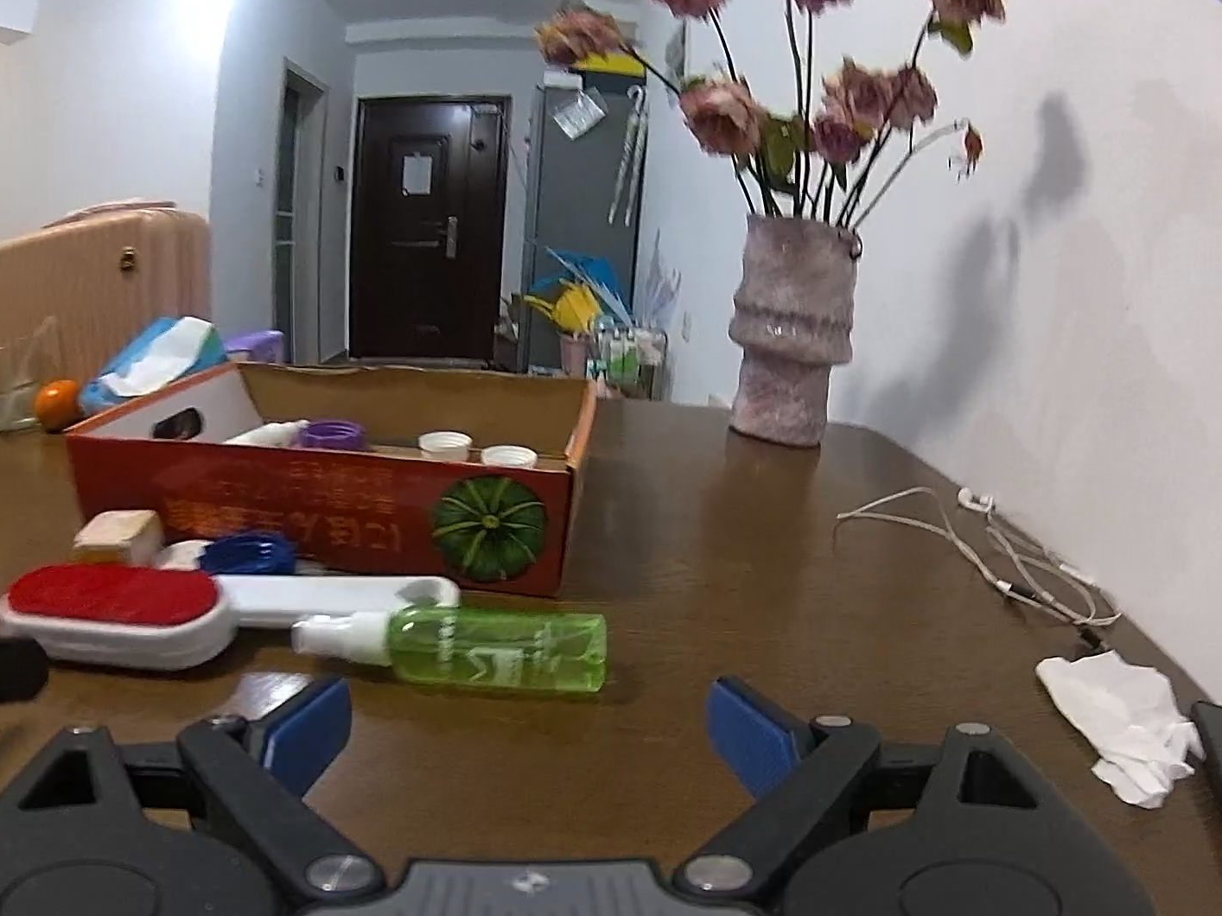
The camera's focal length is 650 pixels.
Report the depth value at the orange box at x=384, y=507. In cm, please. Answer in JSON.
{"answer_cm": 32.4}
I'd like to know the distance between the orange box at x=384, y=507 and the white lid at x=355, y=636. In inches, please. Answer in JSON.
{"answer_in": 3.5}
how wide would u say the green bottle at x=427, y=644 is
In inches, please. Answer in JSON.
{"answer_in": 1.2}
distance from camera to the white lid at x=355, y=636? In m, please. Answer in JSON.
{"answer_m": 0.255}
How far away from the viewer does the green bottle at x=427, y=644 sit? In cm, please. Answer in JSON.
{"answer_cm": 25.0}
